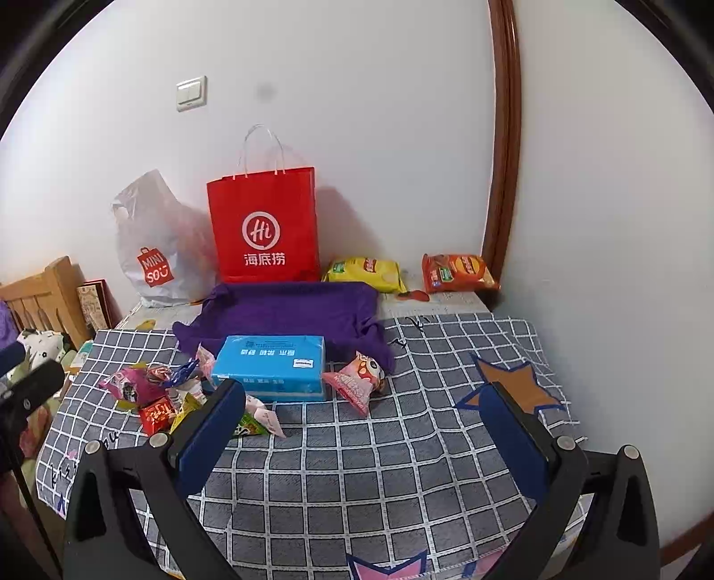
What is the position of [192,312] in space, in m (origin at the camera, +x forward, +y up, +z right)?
(0.539, -0.020, -0.386)

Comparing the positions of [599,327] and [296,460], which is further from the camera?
[599,327]

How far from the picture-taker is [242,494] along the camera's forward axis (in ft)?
0.76

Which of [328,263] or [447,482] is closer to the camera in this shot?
[447,482]

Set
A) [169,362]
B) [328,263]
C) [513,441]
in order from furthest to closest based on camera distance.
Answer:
[328,263] → [169,362] → [513,441]

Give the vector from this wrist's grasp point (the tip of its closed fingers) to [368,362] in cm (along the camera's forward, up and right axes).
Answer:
(24.4, -4.5, 0.7)

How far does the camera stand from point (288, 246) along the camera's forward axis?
55.5 centimetres

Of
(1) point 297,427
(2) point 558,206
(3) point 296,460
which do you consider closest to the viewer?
(3) point 296,460

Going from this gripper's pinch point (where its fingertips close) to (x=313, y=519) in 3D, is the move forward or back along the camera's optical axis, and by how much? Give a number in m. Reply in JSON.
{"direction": "forward", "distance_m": 0.092}

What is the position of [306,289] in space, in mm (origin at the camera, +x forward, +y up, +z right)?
(589, 30, -122)

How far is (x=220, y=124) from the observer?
0.49 metres

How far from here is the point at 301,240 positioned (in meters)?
0.55

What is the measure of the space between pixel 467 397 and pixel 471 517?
0.18 metres

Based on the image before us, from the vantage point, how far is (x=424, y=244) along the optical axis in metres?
0.71

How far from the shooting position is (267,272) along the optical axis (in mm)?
582

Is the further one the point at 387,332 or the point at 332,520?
the point at 387,332

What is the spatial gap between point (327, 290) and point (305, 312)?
75 mm

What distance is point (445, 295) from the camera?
0.64 metres

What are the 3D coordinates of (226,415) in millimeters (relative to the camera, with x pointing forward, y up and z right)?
(88, -42, -51)

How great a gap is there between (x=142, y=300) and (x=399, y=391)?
2.160ft

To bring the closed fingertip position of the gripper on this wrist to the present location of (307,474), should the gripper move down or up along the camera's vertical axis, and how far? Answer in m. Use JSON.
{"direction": "down", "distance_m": 0.154}

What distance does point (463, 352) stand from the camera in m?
0.45

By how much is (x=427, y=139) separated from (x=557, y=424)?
2.137ft

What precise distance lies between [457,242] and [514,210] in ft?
0.61

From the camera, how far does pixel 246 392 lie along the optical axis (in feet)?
1.13

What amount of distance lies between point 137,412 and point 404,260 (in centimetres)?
69.3

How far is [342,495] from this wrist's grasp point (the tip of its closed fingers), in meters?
0.21
